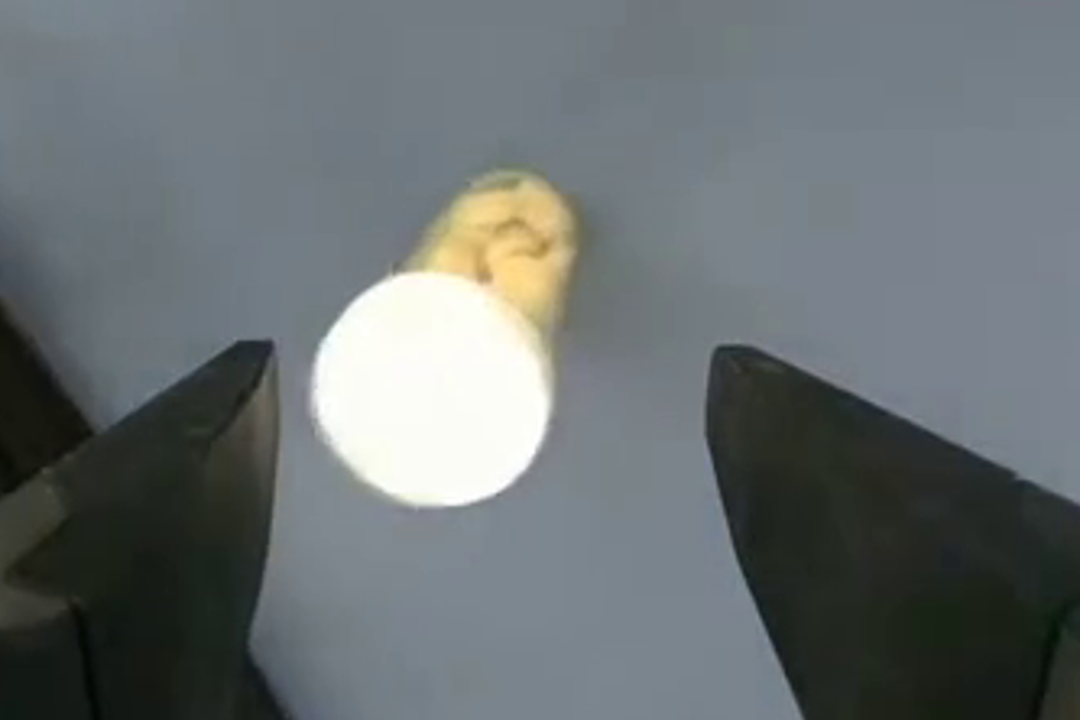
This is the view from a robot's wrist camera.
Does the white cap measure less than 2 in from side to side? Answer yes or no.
yes
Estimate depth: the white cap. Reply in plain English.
From the viewpoint of this photo, the white cap is 4.5 in away.
